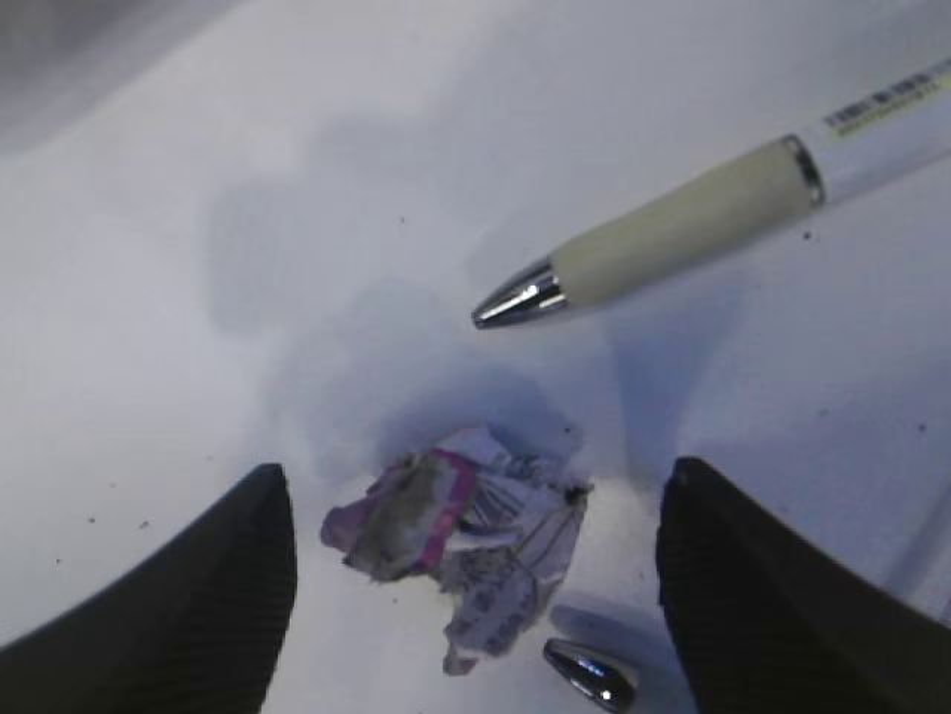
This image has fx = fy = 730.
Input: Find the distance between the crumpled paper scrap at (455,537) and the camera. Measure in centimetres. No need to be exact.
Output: 11 centimeters
